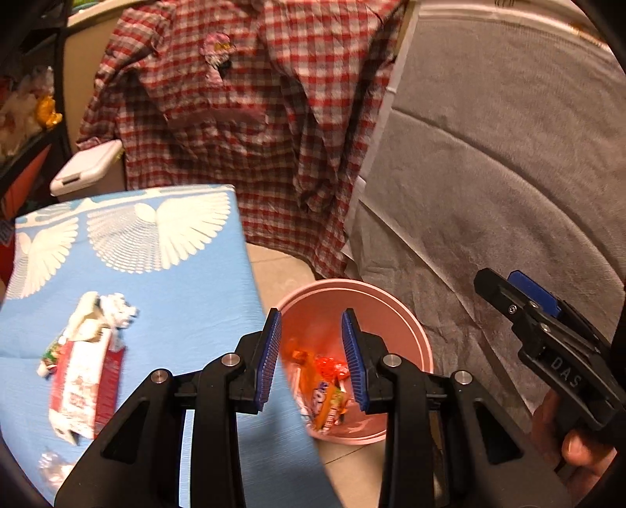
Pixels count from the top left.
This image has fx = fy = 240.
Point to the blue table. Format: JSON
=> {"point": [164, 274]}
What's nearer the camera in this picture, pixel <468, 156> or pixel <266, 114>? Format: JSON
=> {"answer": "pixel <468, 156>"}
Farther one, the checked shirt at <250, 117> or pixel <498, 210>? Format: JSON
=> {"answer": "checked shirt at <250, 117>"}
